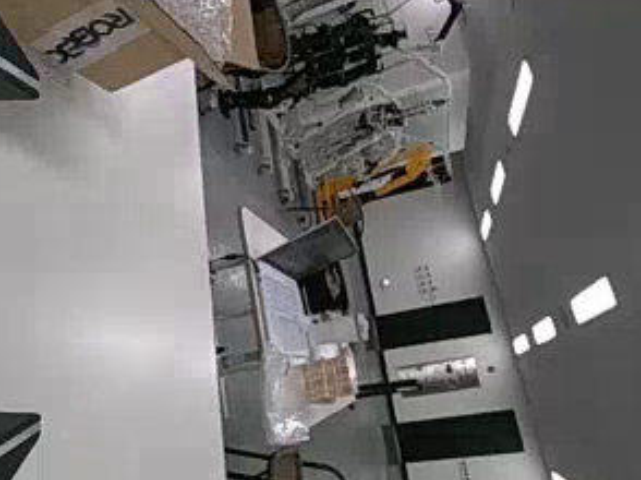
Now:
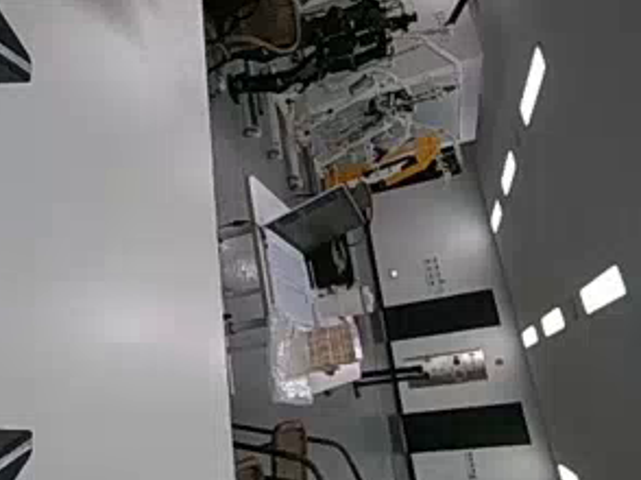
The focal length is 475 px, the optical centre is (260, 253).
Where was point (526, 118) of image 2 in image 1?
[514, 129]
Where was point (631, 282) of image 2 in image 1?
[621, 294]
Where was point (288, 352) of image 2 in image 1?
[283, 389]
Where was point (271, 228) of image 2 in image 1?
[264, 260]
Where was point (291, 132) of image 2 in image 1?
[281, 145]
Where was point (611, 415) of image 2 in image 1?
[603, 424]
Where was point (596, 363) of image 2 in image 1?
[587, 372]
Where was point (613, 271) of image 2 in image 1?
[604, 282]
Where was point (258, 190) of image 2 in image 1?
[250, 222]
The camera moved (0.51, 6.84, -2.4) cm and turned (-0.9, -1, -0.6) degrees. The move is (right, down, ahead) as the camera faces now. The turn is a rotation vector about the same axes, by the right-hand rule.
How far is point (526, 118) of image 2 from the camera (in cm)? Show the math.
Same point in image 1: (514, 129)
Lens distortion: small
Corrected for the turn = (514, 129) rotated by (0.9, 1, 0.6) degrees = (527, 123)
Shift in y = 123 - 118 = 5 px, too small to triangulate
Estimated depth ≈ 580.0 cm
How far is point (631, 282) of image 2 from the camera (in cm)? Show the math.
Same point in image 1: (621, 294)
Lens distortion: small
Corrected for the turn = (621, 294) rotated by (0.9, 1, 0.6) degrees = (633, 291)
Shift in y = 291 - 282 = 9 px, too small to triangulate
Estimated depth ≈ 403.7 cm
